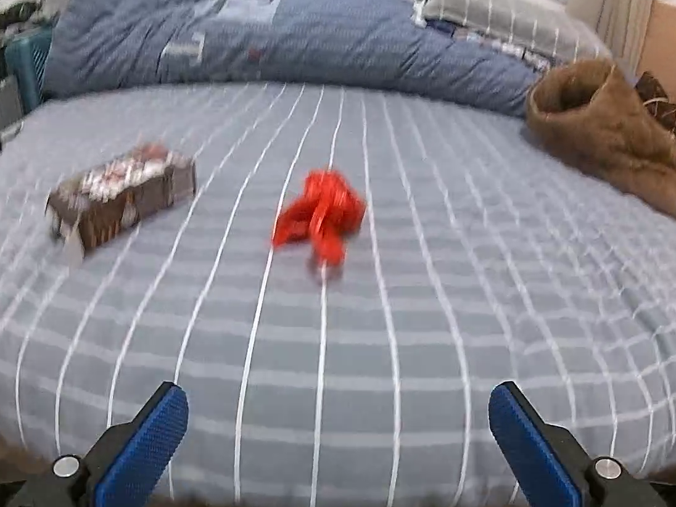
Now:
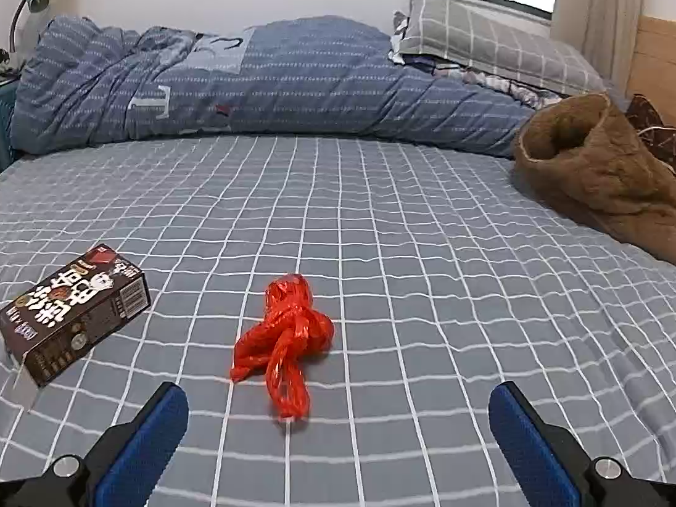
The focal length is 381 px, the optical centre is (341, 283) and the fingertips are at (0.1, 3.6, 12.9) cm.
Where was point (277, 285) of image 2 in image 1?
[314, 175]
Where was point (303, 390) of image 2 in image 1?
[338, 248]
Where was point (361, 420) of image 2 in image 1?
[391, 284]
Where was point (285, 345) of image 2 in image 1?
[324, 209]
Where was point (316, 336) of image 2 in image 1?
[350, 210]
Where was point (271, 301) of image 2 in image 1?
[309, 187]
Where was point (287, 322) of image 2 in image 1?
[326, 194]
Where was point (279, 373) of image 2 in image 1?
[319, 228]
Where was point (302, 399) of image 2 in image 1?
[338, 253]
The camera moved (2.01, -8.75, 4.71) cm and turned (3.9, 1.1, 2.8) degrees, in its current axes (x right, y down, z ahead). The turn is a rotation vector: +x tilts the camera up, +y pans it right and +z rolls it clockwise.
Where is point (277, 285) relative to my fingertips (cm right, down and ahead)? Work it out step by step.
Same point in image 1: (314, 175)
Lens distortion: small
With the camera's turn undone = (314, 175) rotated by (-3.9, -1.1, -2.8) degrees = (303, 204)
Shift in y = 204 - 285 = -81 px
Pixels from centre = 204 - 283 = -79 px
Depth = (focal length * move down - pixels from centre * move ahead) / shift = (381 * (-8.75) - (-79) * 4.71) / (-81) = (-3333.75 - (-372.09)) / (-81) = -2961.66 / (-81) = 36.6 cm
Right of the camera = (x - centre x) * depth / focal length = (277 - 341) * 36.6 / 381 = -6.1 cm
Down from the camera = (y - centre y) * depth / focal length = (285 - 283) * 36.6 / 381 = 0.2 cm
From the fingertips = (right, down, depth) - fingertips = (-6.1, 0.2, 36.6) - (0.1, 3.6, 12.9) = (-6.2, -3.4, 23.7) cm
Between the fingers? no
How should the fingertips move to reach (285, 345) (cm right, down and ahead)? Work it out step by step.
Same point in image 1: (324, 209)
Lens distortion: small
With the camera's turn undone = (324, 209) rotated by (-3.9, -1.1, -2.8) degrees = (314, 237)
Shift in y = 237 - 345 = -108 px
Pixels from centre = 237 - 283 = -46 px
Depth = (focal length * move down - pixels from centre * move ahead) / shift = (381 * (-8.75) - (-46) * 4.71) / (-108) = (-3333.75 - (-216.66)) / (-108) = -3117.09 / (-108) = 28.9 cm
Right of the camera = (x - centre x) * depth / focal length = (285 - 341) * 28.9 / 381 = -4.2 cm
Down from the camera = (y - centre y) * depth / focal length = (345 - 283) * 28.9 / 381 = 4.7 cm
From the fingertips = (right, down, depth) - fingertips = (-4.2, 4.7, 28.9) - (0.1, 3.6, 12.9) = (-4.3, 1.1, 16.0) cm
Between the fingers? no
